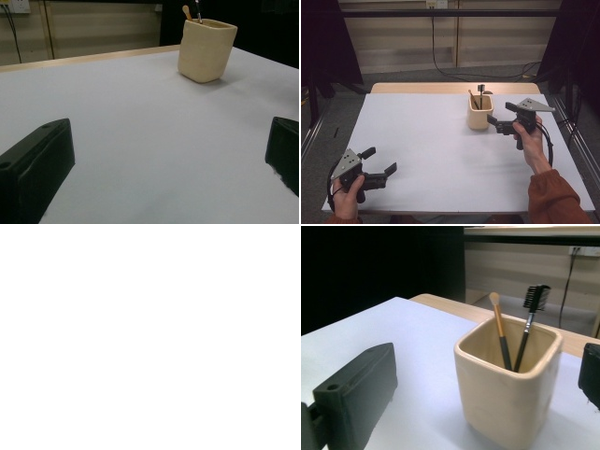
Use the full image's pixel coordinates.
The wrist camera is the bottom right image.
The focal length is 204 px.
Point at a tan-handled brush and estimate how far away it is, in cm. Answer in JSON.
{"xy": [498, 326], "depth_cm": 22.0}
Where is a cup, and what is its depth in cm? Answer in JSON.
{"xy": [508, 384], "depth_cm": 15.5}
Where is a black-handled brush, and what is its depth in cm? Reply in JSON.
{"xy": [530, 319], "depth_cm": 20.6}
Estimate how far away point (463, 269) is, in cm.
131.9
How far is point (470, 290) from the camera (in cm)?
199.7
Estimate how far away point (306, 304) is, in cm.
84.4
